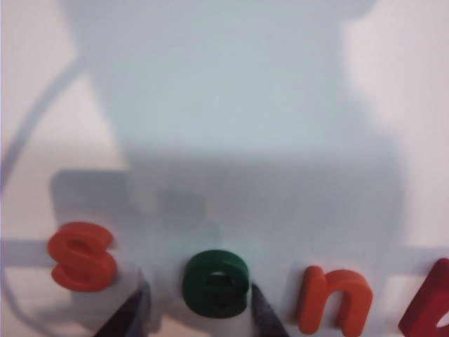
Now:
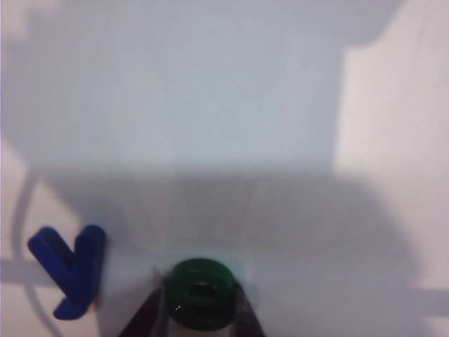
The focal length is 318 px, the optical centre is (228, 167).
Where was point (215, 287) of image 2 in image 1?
moved
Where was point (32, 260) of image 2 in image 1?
out of view
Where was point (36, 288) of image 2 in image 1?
out of view
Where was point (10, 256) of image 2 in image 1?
out of view
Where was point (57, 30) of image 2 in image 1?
out of view
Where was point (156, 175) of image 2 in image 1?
out of view
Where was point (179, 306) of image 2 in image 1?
moved
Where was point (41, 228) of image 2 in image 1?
out of view
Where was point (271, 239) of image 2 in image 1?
out of view
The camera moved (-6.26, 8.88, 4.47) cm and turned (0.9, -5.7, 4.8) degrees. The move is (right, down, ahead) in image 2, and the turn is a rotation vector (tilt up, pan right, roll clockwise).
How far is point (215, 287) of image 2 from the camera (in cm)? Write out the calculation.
Same point in image 1: it moved, so can't triangulate
Depth ≈ 9.6 cm
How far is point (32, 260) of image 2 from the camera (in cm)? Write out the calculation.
Same point in image 1: out of view, so can't triangulate
Depth ≈ 10.6 cm
